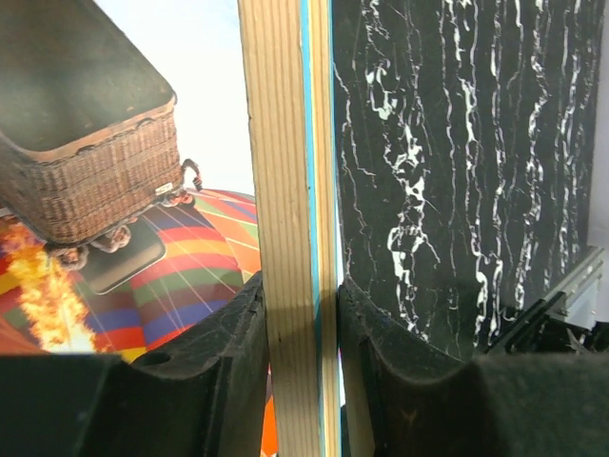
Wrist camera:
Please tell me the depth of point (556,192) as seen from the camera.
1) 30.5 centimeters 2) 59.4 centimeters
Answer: 2
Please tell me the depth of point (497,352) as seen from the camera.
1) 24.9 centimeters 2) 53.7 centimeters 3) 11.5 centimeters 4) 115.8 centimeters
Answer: 2
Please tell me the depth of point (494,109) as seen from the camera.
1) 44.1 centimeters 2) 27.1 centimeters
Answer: 1
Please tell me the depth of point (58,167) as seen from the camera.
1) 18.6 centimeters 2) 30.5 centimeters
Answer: 1
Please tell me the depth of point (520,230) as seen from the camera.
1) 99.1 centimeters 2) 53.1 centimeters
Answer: 2
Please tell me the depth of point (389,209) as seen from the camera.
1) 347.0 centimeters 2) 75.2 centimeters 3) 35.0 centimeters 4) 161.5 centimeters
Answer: 3
